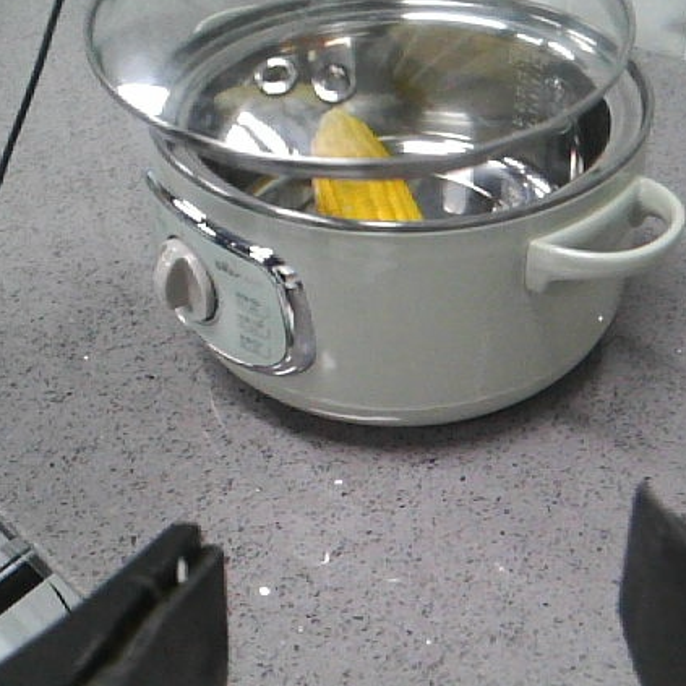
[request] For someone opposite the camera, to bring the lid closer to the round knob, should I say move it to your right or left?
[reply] Right
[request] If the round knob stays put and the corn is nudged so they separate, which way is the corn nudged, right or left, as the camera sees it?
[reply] Right
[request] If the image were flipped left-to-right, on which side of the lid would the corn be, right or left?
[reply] Right
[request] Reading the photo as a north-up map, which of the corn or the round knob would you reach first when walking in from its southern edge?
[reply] The round knob
